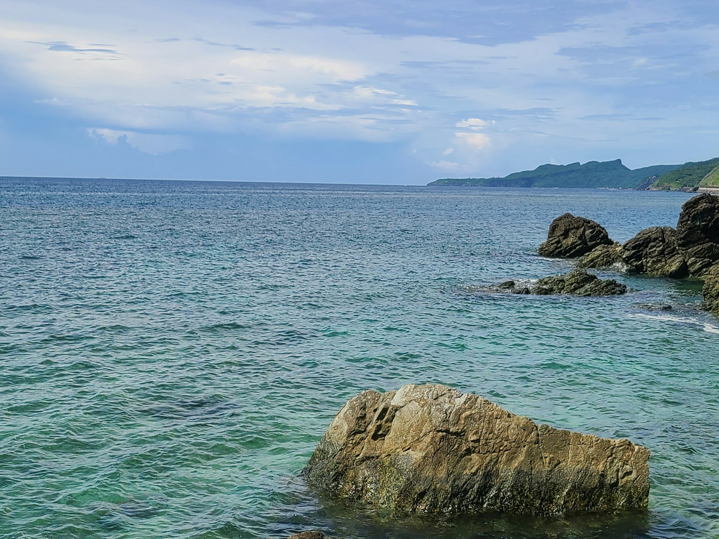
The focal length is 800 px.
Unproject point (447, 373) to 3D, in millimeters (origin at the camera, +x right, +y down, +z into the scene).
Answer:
(2564, 2948, 23093)

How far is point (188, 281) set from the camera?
41971 mm

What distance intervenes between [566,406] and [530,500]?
6886 mm

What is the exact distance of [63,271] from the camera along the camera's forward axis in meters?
45.0

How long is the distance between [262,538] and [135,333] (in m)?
16.7

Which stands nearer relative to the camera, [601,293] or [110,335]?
[110,335]

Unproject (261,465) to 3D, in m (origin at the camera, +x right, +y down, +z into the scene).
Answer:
(-1.82, 3.72, 15.90)

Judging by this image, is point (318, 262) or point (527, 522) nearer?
point (527, 522)

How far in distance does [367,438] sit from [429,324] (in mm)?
16742

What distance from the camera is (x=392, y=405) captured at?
574 inches

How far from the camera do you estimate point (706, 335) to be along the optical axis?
29.1 metres

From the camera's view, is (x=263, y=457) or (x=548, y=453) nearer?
(x=548, y=453)

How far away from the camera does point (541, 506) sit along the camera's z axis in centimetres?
1313

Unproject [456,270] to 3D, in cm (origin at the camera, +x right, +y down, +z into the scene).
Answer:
(619, 3, 5017)

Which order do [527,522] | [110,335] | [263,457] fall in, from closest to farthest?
[527,522], [263,457], [110,335]

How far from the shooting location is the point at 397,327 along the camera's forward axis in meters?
30.1

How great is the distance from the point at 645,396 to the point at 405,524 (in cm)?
1015

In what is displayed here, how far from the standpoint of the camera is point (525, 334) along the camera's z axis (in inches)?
1144

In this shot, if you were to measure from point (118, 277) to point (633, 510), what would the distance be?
113ft

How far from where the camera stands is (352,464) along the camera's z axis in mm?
14241

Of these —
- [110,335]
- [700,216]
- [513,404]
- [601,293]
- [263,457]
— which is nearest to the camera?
[263,457]

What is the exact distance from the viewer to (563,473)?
43.5 ft

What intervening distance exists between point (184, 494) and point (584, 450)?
270 inches
